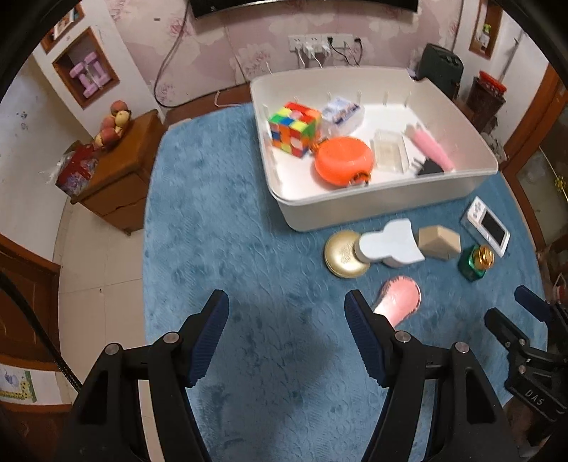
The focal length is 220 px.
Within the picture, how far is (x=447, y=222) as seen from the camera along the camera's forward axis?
246 mm

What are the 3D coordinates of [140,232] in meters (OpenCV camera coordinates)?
(-0.865, -0.028, 1.098)

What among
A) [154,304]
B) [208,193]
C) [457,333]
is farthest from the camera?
[208,193]

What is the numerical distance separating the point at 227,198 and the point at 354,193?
0.18m

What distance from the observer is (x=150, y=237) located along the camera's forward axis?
0.29 m

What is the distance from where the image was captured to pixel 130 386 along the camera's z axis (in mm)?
52

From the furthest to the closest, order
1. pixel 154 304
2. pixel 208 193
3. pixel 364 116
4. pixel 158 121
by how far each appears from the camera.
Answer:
pixel 158 121 > pixel 364 116 > pixel 208 193 > pixel 154 304

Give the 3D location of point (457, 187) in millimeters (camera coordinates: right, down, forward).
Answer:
(221, -64, 210)

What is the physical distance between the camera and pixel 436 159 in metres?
0.27

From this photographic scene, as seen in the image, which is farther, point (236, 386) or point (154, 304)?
point (154, 304)

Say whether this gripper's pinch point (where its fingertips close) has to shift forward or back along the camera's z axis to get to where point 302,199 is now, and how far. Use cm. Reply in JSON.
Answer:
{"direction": "forward", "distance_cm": 5.5}

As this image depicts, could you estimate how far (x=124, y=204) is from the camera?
845 mm

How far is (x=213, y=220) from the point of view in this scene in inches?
11.18

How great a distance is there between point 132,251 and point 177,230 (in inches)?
42.45

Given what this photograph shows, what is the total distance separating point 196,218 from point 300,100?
0.26 m

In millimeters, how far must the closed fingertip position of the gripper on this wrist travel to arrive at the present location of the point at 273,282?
116

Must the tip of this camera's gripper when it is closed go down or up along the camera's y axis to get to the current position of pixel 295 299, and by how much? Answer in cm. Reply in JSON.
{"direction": "down", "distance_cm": 3.4}

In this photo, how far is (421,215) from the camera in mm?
255

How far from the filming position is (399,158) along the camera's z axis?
0.29 meters

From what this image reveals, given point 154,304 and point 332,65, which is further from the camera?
point 332,65

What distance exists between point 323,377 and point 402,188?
8.45 inches

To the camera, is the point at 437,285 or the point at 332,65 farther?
the point at 332,65

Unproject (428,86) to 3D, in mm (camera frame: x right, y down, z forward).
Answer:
(259, -273, 256)

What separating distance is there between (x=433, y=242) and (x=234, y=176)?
28.1cm

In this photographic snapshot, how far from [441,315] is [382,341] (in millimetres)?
210

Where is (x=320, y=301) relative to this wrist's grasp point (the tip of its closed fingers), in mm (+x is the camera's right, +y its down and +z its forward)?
(39, 36, 101)

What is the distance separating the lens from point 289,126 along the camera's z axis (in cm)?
26.1
